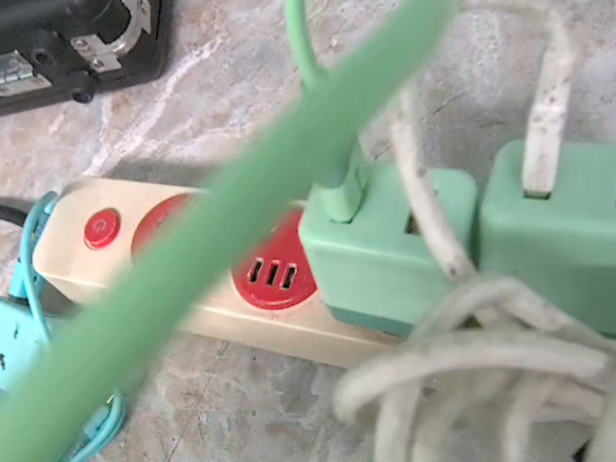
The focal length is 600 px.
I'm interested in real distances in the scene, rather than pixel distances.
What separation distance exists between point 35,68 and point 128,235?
0.345 ft

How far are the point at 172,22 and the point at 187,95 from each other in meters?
0.044

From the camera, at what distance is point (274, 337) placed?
207 millimetres

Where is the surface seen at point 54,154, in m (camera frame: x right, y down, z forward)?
(-0.131, -0.035, 0.309)

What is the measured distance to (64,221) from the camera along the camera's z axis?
0.244m

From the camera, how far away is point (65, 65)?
0.924 feet

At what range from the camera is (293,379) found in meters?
0.225

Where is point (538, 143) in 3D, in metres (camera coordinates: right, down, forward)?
(0.047, -0.015, 0.133)

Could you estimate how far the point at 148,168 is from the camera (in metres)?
0.287

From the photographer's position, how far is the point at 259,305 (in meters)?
0.199

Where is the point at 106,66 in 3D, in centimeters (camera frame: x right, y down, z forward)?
(-9.4, -6.9, 28.6)

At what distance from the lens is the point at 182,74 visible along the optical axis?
0.984ft

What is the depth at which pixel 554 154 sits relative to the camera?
0.133 metres

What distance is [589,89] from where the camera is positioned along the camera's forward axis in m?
0.234
